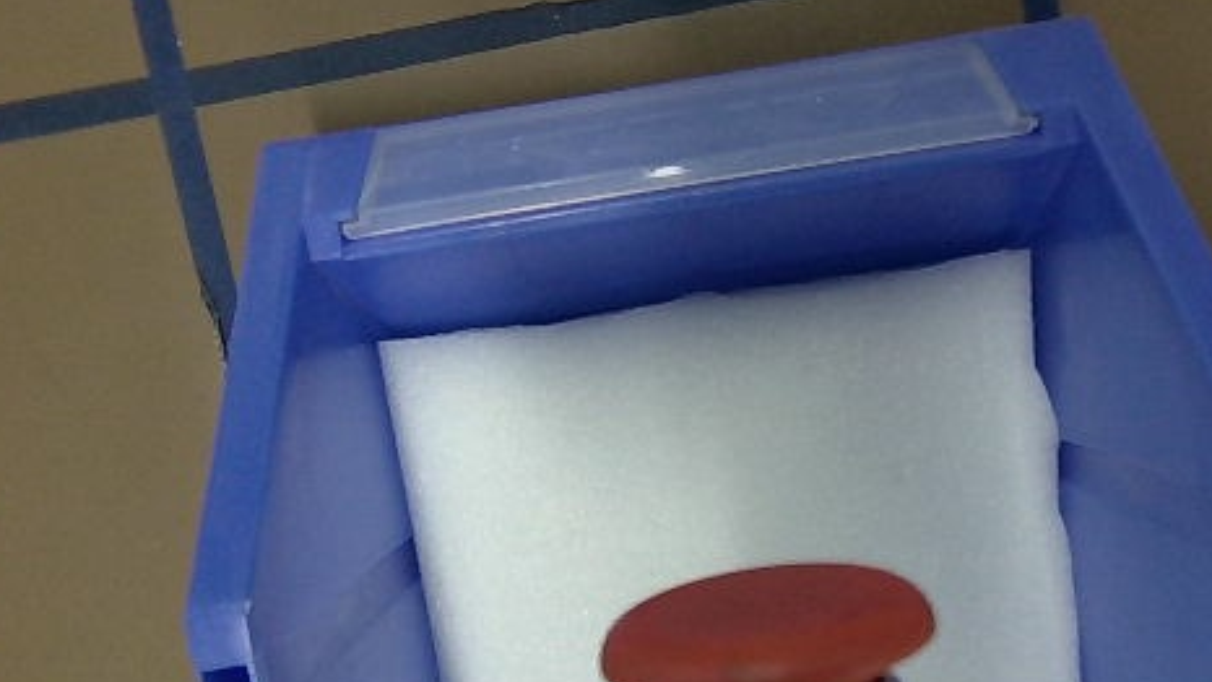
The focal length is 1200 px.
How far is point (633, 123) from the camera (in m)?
0.290
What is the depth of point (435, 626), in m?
0.316
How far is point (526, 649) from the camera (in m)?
0.316
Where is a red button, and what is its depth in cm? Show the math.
Location: (778, 649)
Opposite edges: (606, 678), (932, 624)
Apparent size = √((932 - 606)² + (678 - 624)²) = 330 px
Real size ≈ 4.3 cm
Distance = focal length · real size / apparent size = 1200 · 4.3 / 330 = 15.6 cm
